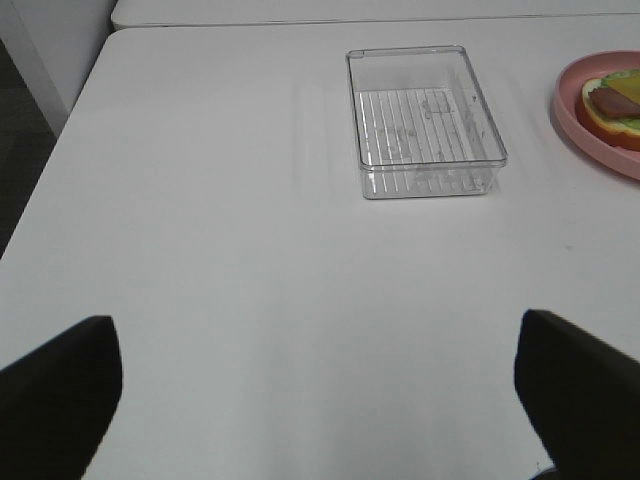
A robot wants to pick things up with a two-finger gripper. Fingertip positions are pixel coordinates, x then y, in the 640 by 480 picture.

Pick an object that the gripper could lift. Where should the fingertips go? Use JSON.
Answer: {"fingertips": [[453, 128], [502, 130]]}

